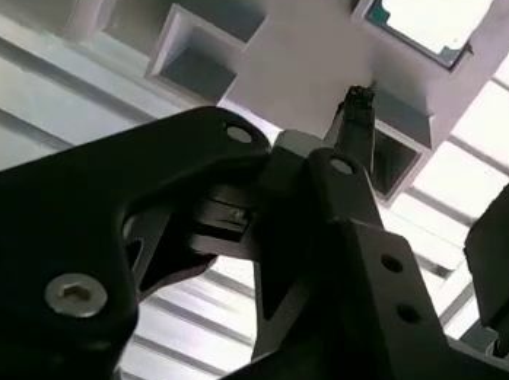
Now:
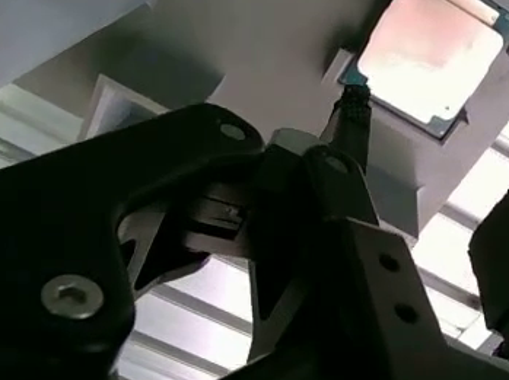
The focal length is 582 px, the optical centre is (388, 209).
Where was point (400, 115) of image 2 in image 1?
[414, 46]
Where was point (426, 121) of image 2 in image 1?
[437, 52]
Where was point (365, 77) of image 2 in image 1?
[387, 13]
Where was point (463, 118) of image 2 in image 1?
[468, 49]
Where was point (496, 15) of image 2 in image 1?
out of view
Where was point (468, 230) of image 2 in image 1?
[472, 158]
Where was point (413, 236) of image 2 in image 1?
[427, 147]
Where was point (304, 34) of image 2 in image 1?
out of view
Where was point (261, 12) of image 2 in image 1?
out of view
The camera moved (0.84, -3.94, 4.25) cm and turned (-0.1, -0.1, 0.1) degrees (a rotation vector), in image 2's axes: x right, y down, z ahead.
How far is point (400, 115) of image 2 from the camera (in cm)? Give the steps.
In image 1: (414, 46)
Lens distortion: small
Without the rotation = (414, 46) rotated by (0.1, 0.1, -0.1) degrees = (415, 45)
Disparity in y = 45 - 115 = -70 px
Pixels from centre = 45 - 209 = -164 px
Depth = (focal length * move down - pixels from centre * move ahead) / disparity = (582 * (-3.94) - (-164) * 4.25) / (-70) = (-2293.08 - (-697)) / (-70) = -1596.08 / (-70) = 22.8 cm
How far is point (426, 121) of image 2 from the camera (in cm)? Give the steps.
In image 1: (437, 52)
Lens distortion: small
Without the rotation = (437, 52) rotated by (0.1, 0.1, -0.1) degrees = (438, 51)
Disparity in y = 51 - 121 = -70 px
Pixels from centre = 51 - 209 = -158 px
Depth = (focal length * move down - pixels from centre * move ahead) / disparity = (582 * (-3.94) - (-158) * 4.25) / (-70) = (-2293.08 - (-671.5)) / (-70) = -1621.58 / (-70) = 23.2 cm
